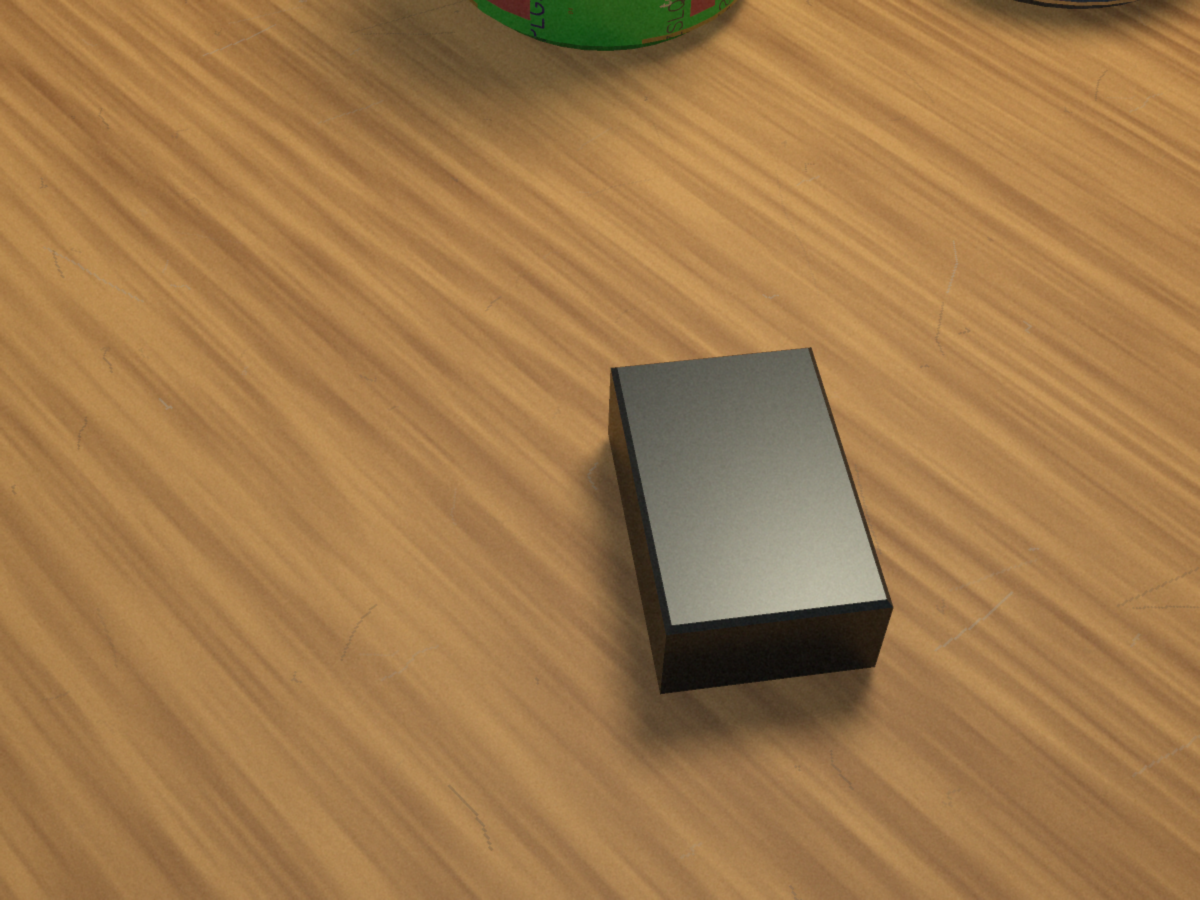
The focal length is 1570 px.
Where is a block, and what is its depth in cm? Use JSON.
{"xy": [744, 521], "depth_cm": 27.1}
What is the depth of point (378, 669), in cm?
27.7
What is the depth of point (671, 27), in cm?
37.7
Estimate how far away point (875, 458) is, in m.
0.308
